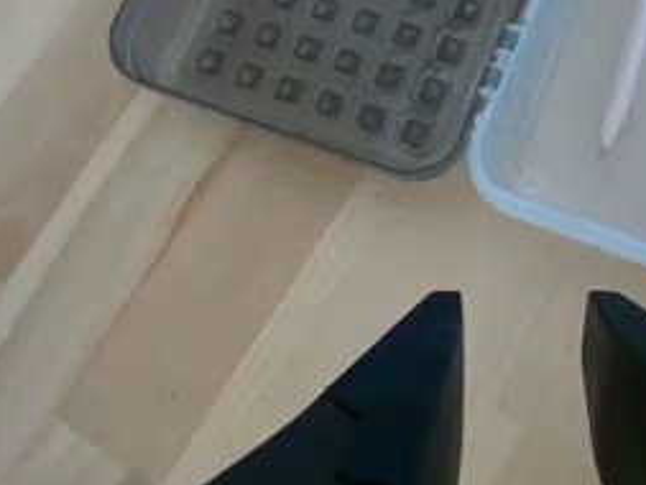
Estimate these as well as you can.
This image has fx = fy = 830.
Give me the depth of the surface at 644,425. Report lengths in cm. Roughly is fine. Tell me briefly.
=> I'd say 8 cm.
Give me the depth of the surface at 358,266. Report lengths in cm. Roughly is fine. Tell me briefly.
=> I'd say 29 cm.
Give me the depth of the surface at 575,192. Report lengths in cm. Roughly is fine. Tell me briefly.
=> I'd say 28 cm.
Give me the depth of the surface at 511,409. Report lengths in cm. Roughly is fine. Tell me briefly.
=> I'd say 27 cm.
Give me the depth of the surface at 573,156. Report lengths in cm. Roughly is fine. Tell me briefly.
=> I'd say 28 cm.
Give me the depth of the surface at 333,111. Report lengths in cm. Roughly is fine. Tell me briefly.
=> I'd say 30 cm.
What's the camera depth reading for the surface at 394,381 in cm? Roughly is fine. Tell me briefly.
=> Maybe 8 cm.
